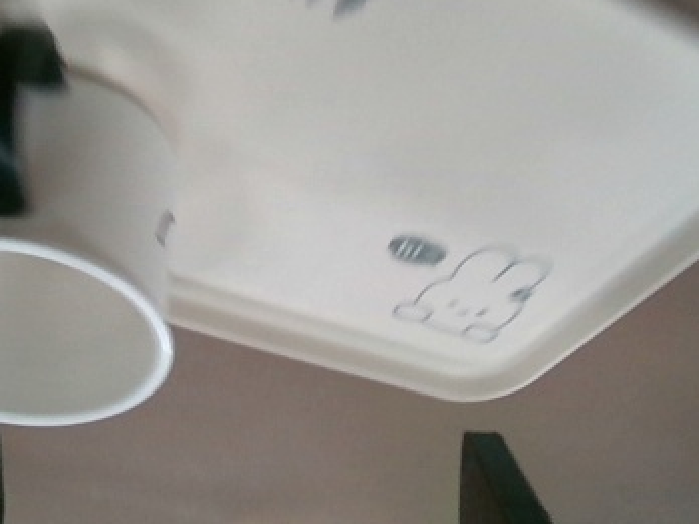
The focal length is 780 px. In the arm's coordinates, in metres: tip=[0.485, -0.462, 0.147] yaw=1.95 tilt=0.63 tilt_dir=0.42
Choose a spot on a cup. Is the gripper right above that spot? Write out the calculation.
Cup: at (63, 231)
Spot straight below the gripper: (233, 79)
Error right in the image ≈ -0.047 m
Error up in the image ≈ 0.000 m
Image right, in the arm's axes = (cos(yaw), sin(yaw)) = (cos(1.95), sin(1.95)) = (-0.370, 0.929)
Image up, in the arm's axes = (-sin(yaw), cos(yaw)) = (-0.929, -0.370)
Move = error right * image right + error up * image up = -0.047 * (-0.370, 0.929) + 0.000 * (-0.929, -0.370) = (0.017, -0.044) m
Target = tip + move = (0.485, -0.462) + (0.017, -0.044) = (0.502, -0.506) m
Distance to move = sqrt(0.017^2 + (-0.044)^2) = 0.047 m
Lined up (within 0.02 m)? 0.047 >= 0.02, so no
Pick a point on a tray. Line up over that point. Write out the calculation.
Tray: at (495, 129)
Spot straight below the gripper: (233, 79)
Error right in the image ≈ 0.098 m
Error up in the image ≈ -0.027 m
Image right, in the arm's axes = (cos(yaw), sin(yaw)) = (cos(1.95), sin(1.95)) = (-0.370, 0.929)
Image up, in the arm's axes = (-sin(yaw), cos(yaw)) = (-0.929, -0.370)
Move = error right * image right + error up * image up = 0.098 * (-0.370, 0.929) + (-0.027) * (-0.929, -0.370) = (-0.011, 0.101) m
Target = tip + move = (0.485, -0.462) + (-0.011, 0.101) = (0.474, -0.361) m
Distance to move = sqrt((-0.011)^2 + 0.101^2) = 0.102 m
Lined up already (within 0.02 m)? 0.102 >= 0.02, so no
